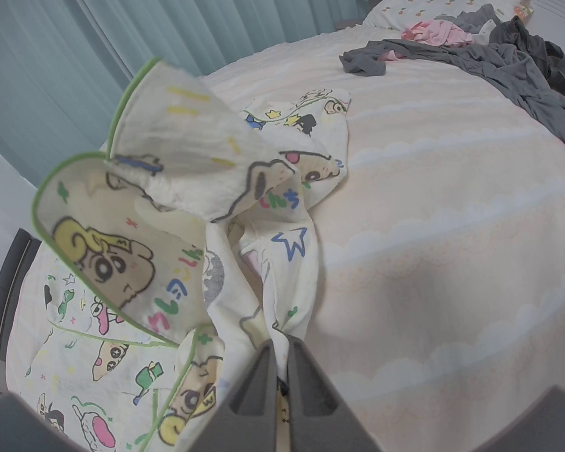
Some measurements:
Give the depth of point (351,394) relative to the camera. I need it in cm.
Looks like 7 centimeters.
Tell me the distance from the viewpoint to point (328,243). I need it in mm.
About 122 millimeters from the camera.
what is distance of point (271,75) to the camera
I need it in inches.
Around 15 inches.
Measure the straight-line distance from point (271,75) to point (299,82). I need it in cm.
About 12 centimeters.
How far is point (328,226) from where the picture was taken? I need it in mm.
129 millimeters from the camera.
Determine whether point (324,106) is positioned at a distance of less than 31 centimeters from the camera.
yep
